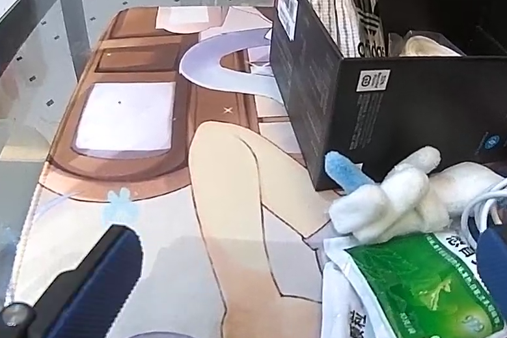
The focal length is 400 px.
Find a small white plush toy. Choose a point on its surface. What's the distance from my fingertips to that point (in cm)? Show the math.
Where the fingertips would meet: at (309, 215), depth ~ 13.1 cm
Small white plush toy: at (412, 200), depth ~ 14.9 cm
Ahead = object depth - fingertip depth = 14.9 - 13.1 = 1.8 cm
Right of the fingertips ~ 4.0 cm
Down from the fingertips ~ 0.0 cm
Distance = sqrt(ahead**2 + right**2 + down**2) = sqrt(1.8**2 + 4.0**2 + 0.0**2) = 4.4 cm
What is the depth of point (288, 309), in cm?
14.0
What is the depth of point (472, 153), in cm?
19.9
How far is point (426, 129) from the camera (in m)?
0.176
